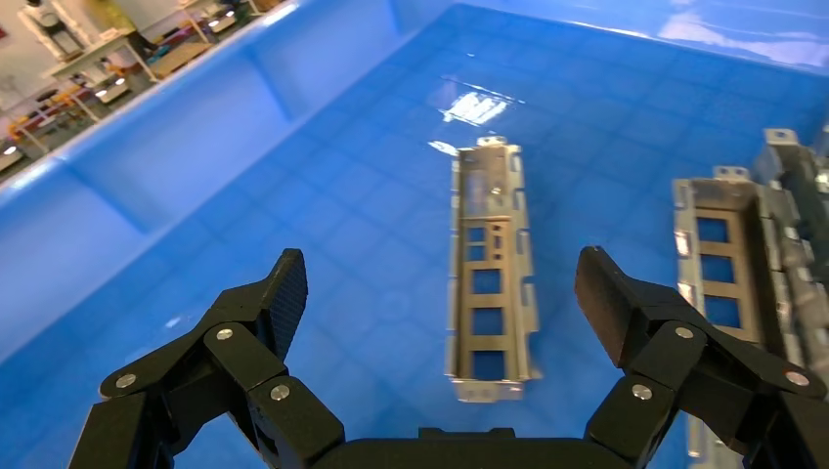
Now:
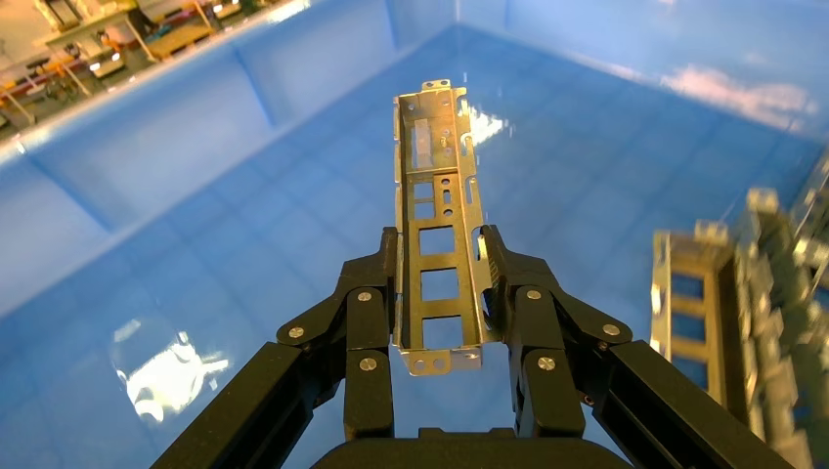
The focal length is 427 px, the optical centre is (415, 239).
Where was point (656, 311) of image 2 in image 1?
[683, 255]
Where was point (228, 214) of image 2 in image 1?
[253, 208]
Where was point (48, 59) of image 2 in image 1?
[56, 90]
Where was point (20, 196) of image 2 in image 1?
[60, 206]
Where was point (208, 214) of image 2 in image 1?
[234, 210]
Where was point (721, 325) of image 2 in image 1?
[751, 264]
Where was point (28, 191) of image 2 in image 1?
[67, 200]
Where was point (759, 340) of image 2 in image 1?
[789, 271]
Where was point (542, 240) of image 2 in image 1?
[562, 201]
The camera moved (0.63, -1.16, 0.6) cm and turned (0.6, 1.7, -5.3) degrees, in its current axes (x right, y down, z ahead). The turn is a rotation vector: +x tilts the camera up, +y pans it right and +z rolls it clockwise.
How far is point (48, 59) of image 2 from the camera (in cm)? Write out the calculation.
Match in image 1: (56, 90)
Lens distortion: small
With the camera's turn undone = (56, 90) rotated by (-0.6, -1.7, 5.3) degrees = (51, 58)
Disparity in x = 51 - 48 = 3 px, too small to triangulate
Depth: about 264.8 cm
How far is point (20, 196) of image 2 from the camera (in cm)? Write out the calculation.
Match in image 1: (60, 206)
Lens distortion: small
With the camera's turn undone = (60, 206) rotated by (-0.6, -1.7, 5.3) degrees = (43, 176)
Disparity in x = 43 - 20 = 23 px
Pixels from centre = 43 - 415 = -372 px
Depth = (focal length * move right - pixels from centre * move ahead) / disparity = (427 * 0.63 - (-372) * 0.6) / 23 = (269.01 - (-223.2)) / 23 = 492.21 / 23 = 21.4 cm
